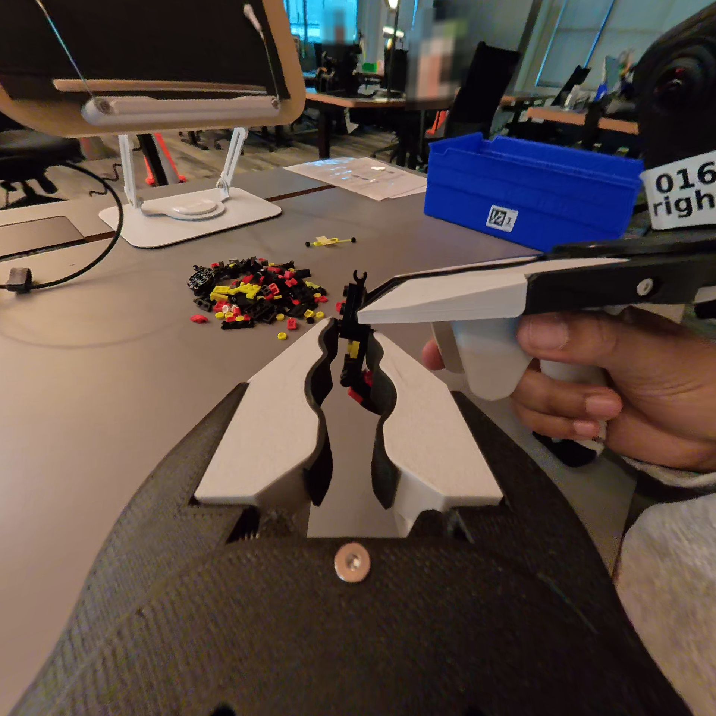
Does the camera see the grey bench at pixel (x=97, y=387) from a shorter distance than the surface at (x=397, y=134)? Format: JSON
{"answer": true}

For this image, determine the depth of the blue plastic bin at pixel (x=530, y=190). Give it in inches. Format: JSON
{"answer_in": 16.2}

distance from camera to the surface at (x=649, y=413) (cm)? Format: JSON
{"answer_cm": 14.1}

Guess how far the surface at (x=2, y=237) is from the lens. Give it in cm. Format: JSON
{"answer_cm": 37.5}

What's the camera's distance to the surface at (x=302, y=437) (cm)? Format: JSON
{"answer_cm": 7.8}

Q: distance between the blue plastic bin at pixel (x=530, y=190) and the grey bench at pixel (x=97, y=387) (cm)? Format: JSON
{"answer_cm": 53.5}

